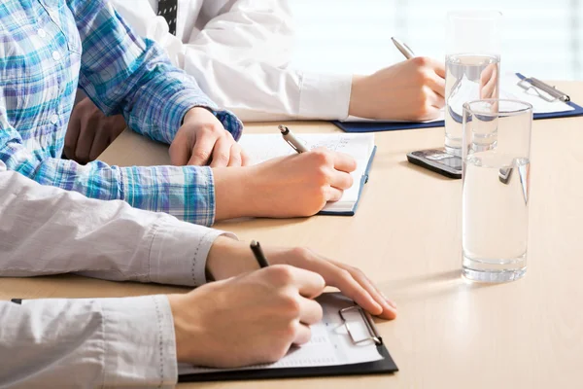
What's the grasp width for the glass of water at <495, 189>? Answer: 0.06 meters
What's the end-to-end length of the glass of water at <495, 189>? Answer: 0.17 meters
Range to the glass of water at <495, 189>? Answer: 1.21 meters
